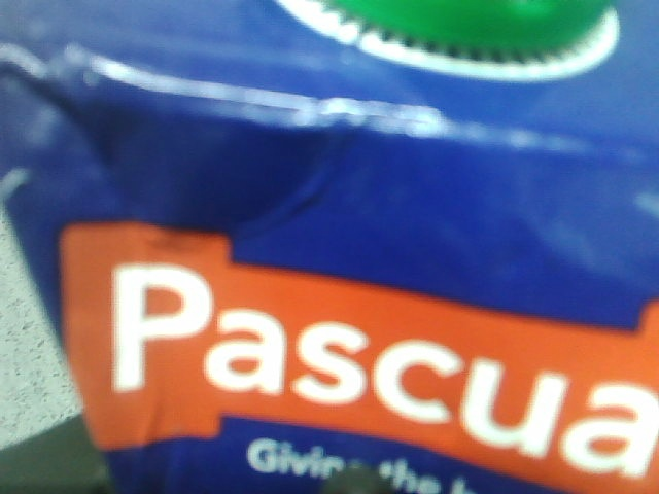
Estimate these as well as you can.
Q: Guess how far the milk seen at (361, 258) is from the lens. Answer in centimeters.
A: 3.6 cm
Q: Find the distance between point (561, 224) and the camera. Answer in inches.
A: 1.3 in
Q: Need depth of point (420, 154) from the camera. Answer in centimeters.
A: 3.4 cm
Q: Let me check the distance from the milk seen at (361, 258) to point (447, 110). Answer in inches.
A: 0.5 in
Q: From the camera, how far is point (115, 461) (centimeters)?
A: 5.7 cm
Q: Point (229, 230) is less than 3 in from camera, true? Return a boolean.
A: true
